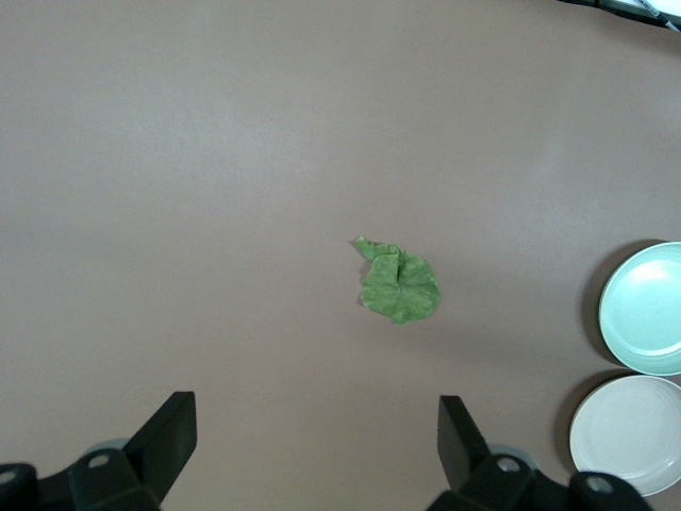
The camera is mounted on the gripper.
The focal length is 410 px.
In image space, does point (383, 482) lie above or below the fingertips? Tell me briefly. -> Point (383, 482) appears below the fingertips in the picture.
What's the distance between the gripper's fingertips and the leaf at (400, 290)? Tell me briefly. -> Around 0.445 meters, I'd say.
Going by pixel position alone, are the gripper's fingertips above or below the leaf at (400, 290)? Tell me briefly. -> In the camera image, the gripper's fingertips are below the leaf at (400, 290).
